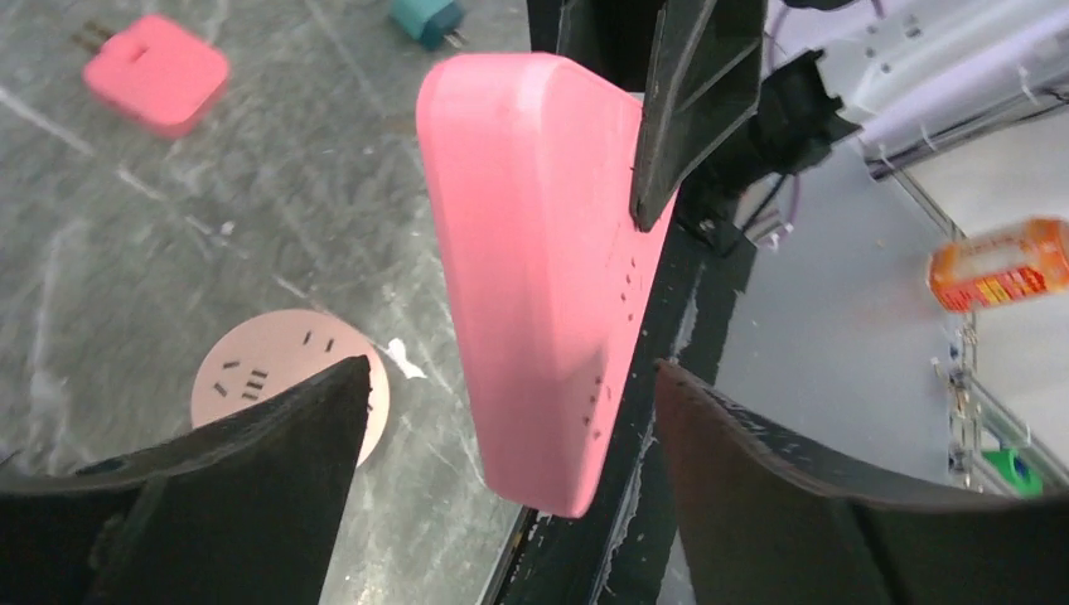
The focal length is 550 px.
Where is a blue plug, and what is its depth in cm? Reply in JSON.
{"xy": [421, 25], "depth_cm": 42.0}
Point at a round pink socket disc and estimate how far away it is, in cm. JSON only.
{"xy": [291, 340], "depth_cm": 30.1}
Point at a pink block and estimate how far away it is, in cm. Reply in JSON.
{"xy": [525, 122], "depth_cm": 10.7}
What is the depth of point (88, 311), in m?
0.282
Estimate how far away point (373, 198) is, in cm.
38.2
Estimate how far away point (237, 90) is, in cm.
35.4
